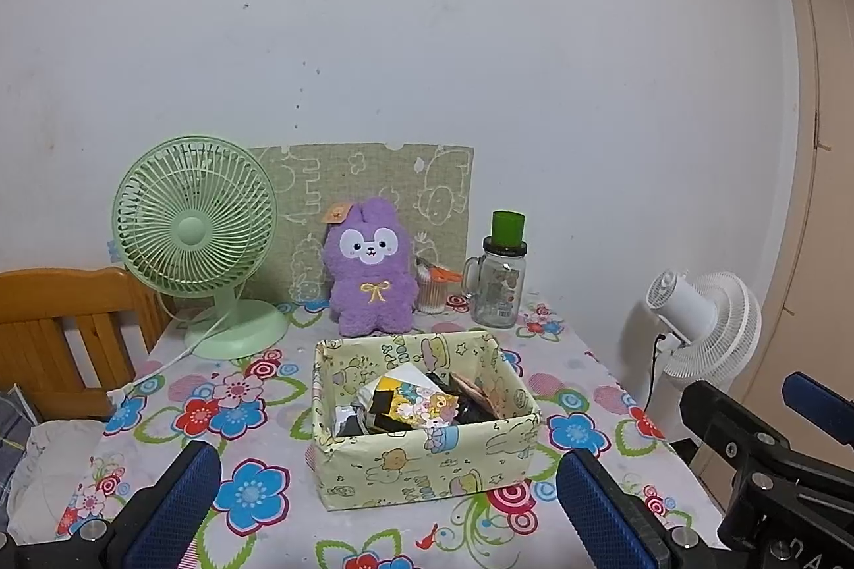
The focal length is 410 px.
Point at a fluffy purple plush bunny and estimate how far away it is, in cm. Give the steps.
Position in the image: (372, 270)
Opposite edges: (328, 274), (411, 262)
Size in pixels = √((411 - 328)² + (274 - 262)²) = 84 px
Physical size ≈ 13.1 cm
Distance from the camera = focal length × physical size / size in pixels = 410 × 13.1 / 84 = 63.9 cm
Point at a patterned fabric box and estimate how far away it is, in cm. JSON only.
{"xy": [425, 465], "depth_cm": 32.3}
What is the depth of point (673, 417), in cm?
112.4
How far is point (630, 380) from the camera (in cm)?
96.8
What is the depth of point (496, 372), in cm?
41.6
